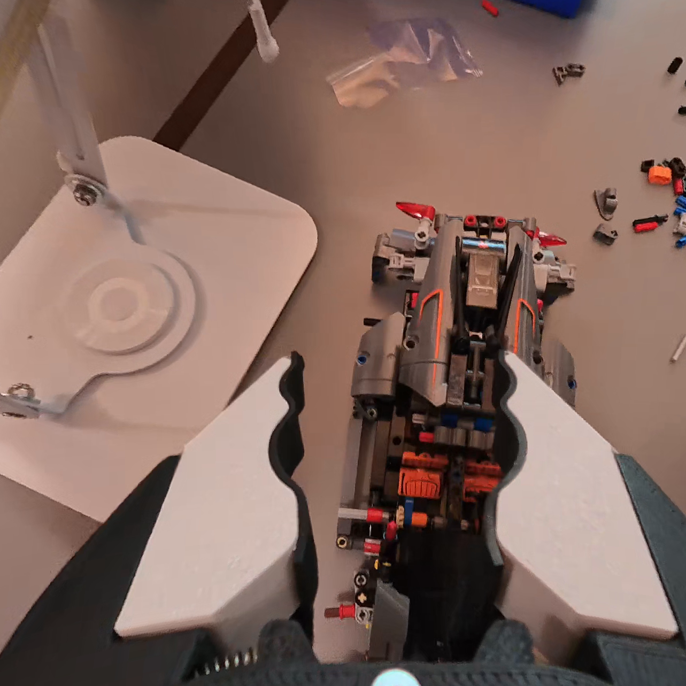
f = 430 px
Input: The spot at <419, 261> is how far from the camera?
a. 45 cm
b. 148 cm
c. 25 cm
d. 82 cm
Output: c. 25 cm
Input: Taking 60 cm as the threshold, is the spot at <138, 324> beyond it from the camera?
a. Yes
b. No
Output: b. No
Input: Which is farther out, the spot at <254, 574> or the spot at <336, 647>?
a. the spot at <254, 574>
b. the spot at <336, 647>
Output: b. the spot at <336, 647>
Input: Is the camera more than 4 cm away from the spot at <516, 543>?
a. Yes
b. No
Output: a. Yes
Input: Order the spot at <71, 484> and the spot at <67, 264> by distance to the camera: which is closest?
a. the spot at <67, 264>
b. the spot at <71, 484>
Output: b. the spot at <71, 484>
